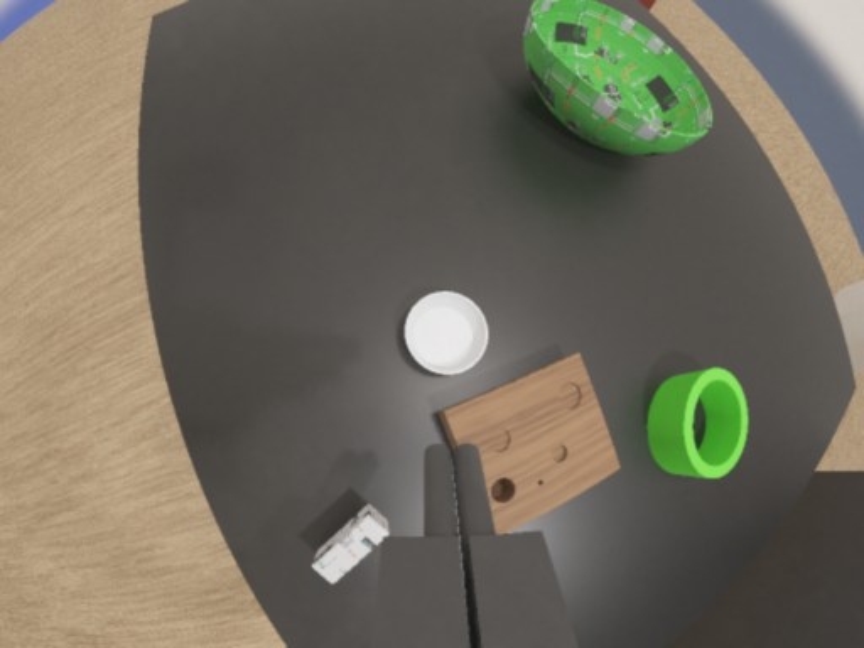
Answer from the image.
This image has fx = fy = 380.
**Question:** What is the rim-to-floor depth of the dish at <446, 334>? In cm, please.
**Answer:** 1.6cm

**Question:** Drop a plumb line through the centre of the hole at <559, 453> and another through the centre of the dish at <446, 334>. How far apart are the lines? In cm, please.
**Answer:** 12.0cm

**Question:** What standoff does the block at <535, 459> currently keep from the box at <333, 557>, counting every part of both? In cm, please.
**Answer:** 6.4cm

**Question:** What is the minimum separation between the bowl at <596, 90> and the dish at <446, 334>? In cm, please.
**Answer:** 20.1cm

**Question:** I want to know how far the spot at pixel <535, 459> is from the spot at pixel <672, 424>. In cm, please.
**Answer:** 12.6cm

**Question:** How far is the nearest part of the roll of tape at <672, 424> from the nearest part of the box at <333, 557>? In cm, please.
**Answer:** 23.3cm

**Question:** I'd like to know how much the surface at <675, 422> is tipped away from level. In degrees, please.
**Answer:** 89 deg

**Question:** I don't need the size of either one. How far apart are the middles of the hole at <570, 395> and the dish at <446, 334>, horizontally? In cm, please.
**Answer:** 10.2cm

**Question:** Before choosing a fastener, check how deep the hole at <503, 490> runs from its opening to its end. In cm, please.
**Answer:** 2.1cm

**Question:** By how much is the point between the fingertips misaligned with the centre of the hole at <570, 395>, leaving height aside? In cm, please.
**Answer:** 11.4cm

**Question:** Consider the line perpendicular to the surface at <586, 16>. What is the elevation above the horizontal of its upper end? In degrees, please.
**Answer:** 9 deg

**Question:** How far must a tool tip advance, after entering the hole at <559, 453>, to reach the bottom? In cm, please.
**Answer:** 0.5cm

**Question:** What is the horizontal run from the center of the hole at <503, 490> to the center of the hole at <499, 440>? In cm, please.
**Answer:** 3.6cm

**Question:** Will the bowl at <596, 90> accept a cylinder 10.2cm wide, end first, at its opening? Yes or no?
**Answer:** yes

